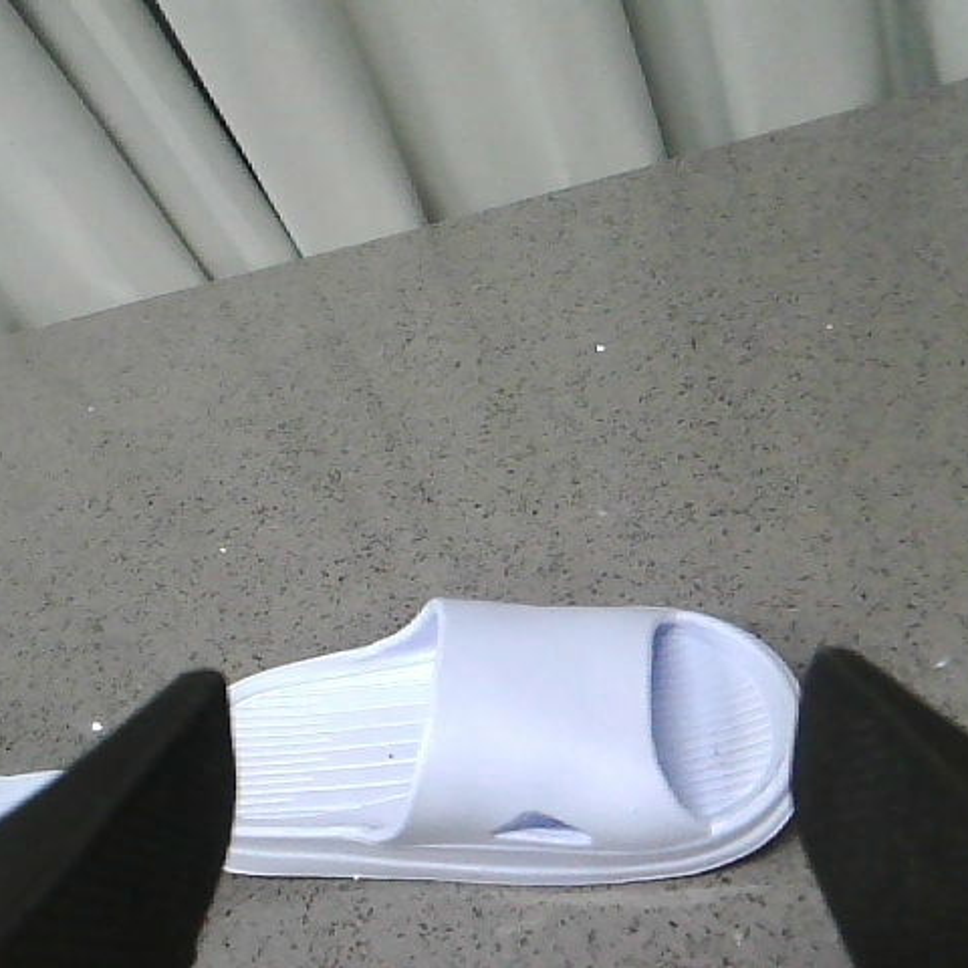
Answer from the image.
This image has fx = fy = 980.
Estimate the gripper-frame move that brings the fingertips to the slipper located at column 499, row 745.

4 mm left, then 127 mm down, then 170 mm forward.

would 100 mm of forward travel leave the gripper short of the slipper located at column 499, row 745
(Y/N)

Y.

